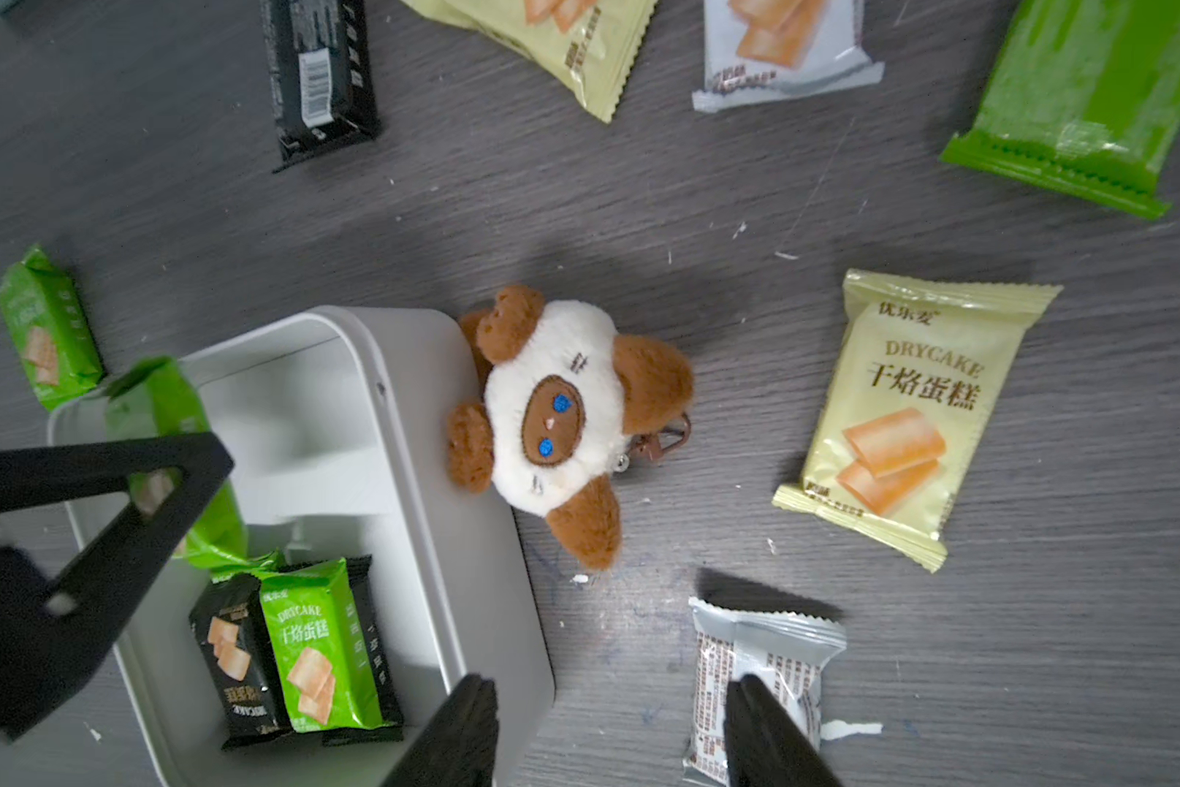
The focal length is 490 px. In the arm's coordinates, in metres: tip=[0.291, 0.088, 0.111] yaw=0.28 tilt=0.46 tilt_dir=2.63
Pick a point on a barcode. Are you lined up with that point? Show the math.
Barcode: at (319, 59)
Where the gripper would land: (716, 518)
Gap right in the image: about -0.161 m
Gap up in the image: about 0.168 m
Image right, in the arm's axes = (cos(yaw), sin(yaw)) = (cos(0.28), sin(0.28)) = (0.961, 0.276)
Image up, in the arm's axes = (-sin(yaw), cos(yaw)) = (-0.276, 0.961)
Move = gap right * image right + gap up * image up = -0.161 * (0.961, 0.276) + 0.168 * (-0.276, 0.961) = (-0.201, 0.117) m
Goal = tip + move = (0.291, 0.088) + (-0.201, 0.117) = (0.090, 0.205) m
Distance to move = sqrt((-0.201)^2 + 0.117^2) = 0.233 m
Lined up (within 0.02 m)? 0.233 >= 0.02, so no
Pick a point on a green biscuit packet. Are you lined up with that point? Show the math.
Green biscuit packet: at (315, 652)
Where the gripper would land: (716, 518)
Gap right in the image: about -0.169 m
Gap up in the image: about -0.065 m
Image right, in the arm's axes = (cos(yaw), sin(yaw)) = (cos(0.28), sin(0.28)) = (0.961, 0.276)
Image up, in the arm's axes = (-sin(yaw), cos(yaw)) = (-0.276, 0.961)
Move = gap right * image right + gap up * image up = -0.169 * (0.961, 0.276) + (-0.065) * (-0.276, 0.961) = (-0.144, -0.109) m
Goal = tip + move = (0.291, 0.088) + (-0.144, -0.109) = (0.147, -0.021) m
Distance to move = sqrt((-0.144)^2 + (-0.109)^2) = 0.181 m
Lined up (within 0.02 m)? 0.181 >= 0.02, so no
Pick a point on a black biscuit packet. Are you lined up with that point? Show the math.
Black biscuit packet: at (234, 652)
Where the gripper would land: (716, 518)
Gap right in the image: about -0.220 m
Gap up in the image: about -0.074 m
Image right, in the arm's axes = (cos(yaw), sin(yaw)) = (cos(0.28), sin(0.28)) = (0.961, 0.276)
Image up, in the arm's axes = (-sin(yaw), cos(yaw)) = (-0.276, 0.961)
Move = gap right * image right + gap up * image up = -0.220 * (0.961, 0.276) + (-0.074) * (-0.276, 0.961) = (-0.191, -0.132) m
Goal = tip + move = (0.291, 0.088) + (-0.191, -0.132) = (0.100, -0.044) m
Distance to move = sqrt((-0.191)^2 + (-0.132)^2) = 0.232 m
Lined up (within 0.02 m)? 0.232 >= 0.02, so no
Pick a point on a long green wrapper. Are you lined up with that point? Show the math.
Long green wrapper: at (1089, 81)
Where the gripper would land: (716, 518)
Gap right in the image: about 0.096 m
Gap up in the image: about 0.126 m
Image right, in the arm's axes = (cos(yaw), sin(yaw)) = (cos(0.28), sin(0.28)) = (0.961, 0.276)
Image up, in the arm's axes = (-sin(yaw), cos(yaw)) = (-0.276, 0.961)
Move = gap right * image right + gap up * image up = 0.096 * (0.961, 0.276) + 0.126 * (-0.276, 0.961) = (0.057, 0.148) m
Goal = tip + move = (0.291, 0.088) + (0.057, 0.148) = (0.348, 0.236) m
Distance to move = sqrt(0.057^2 + 0.148^2) = 0.159 m
Lined up (within 0.02 m)? 0.159 >= 0.02, so no
